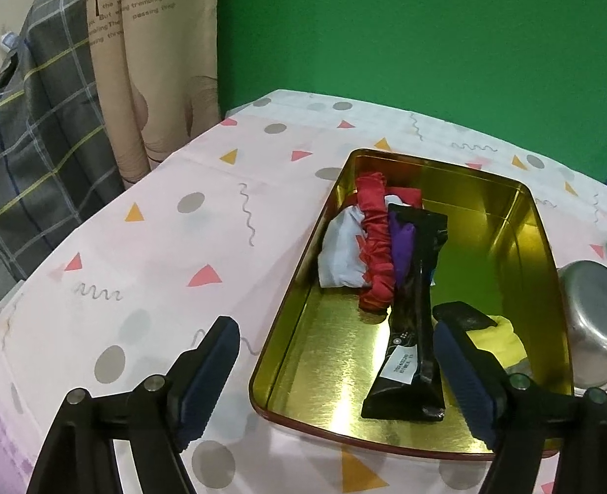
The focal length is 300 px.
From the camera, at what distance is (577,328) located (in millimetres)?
140

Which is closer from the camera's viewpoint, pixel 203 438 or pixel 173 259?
pixel 203 438

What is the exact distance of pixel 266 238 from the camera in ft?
0.851

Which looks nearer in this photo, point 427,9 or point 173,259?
point 173,259

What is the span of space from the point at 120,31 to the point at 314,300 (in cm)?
44.8

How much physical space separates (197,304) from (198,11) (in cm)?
47.9

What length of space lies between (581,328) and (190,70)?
24.51 inches

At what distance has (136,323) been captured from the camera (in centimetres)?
20.9

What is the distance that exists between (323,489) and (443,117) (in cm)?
48.7

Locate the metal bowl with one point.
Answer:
(599, 324)

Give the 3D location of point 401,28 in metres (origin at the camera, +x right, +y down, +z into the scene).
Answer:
(0.138, -0.330, 0.351)

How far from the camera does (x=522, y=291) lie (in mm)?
194

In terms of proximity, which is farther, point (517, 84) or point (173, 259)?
point (517, 84)

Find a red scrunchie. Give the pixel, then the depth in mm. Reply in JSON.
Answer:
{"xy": [378, 244], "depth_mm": 219}

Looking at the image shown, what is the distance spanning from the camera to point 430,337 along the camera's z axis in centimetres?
15.9

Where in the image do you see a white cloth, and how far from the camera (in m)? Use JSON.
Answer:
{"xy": [338, 250], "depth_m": 0.220}

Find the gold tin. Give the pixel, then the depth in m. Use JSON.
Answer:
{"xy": [289, 348], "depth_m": 0.189}

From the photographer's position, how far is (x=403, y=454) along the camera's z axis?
108 mm

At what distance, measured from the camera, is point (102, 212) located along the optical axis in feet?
0.992

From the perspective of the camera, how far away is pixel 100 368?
0.181 metres

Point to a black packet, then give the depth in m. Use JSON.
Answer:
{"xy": [413, 299], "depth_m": 0.175}

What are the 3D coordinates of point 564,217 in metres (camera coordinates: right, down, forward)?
(0.303, -0.033, 0.255)
